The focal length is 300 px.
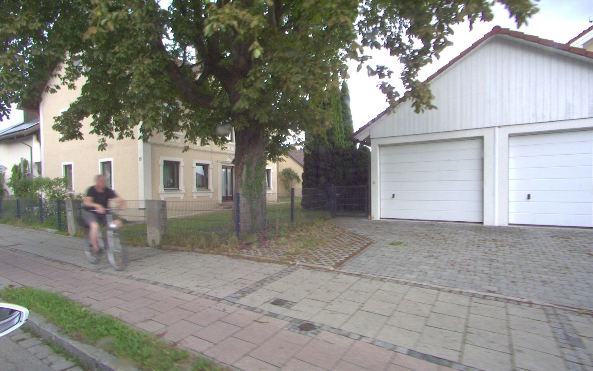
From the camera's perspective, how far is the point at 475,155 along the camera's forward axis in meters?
8.24

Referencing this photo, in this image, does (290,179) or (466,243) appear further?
(290,179)

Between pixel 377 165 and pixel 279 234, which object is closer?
pixel 279 234

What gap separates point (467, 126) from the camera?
26.8 ft

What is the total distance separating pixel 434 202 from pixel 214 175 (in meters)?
12.2

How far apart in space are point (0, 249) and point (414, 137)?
458 inches

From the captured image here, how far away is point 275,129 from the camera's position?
26.1ft

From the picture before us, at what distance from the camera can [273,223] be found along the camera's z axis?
8.98 meters

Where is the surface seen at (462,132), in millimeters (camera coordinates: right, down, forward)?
(4526, -1527, 8271)

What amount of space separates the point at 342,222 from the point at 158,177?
9.24m

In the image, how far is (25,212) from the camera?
47.0ft

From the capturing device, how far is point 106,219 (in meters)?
5.75

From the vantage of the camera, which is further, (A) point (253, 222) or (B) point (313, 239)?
(A) point (253, 222)

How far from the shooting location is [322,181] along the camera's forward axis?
14.0m

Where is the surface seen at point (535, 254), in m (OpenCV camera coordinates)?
(4.22, 1.08, 5.37)

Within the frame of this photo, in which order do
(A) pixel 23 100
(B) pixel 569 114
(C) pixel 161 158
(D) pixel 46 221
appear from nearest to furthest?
(A) pixel 23 100, (B) pixel 569 114, (D) pixel 46 221, (C) pixel 161 158

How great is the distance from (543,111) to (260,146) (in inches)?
273

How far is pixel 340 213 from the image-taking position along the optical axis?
12305 mm

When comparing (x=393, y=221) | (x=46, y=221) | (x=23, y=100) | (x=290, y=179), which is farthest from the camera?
(x=290, y=179)

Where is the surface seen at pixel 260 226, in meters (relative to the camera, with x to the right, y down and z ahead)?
(-0.92, 0.87, 7.77)

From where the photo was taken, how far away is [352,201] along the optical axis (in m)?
13.4

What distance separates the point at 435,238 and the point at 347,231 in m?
2.10

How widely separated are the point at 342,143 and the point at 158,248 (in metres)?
10.8
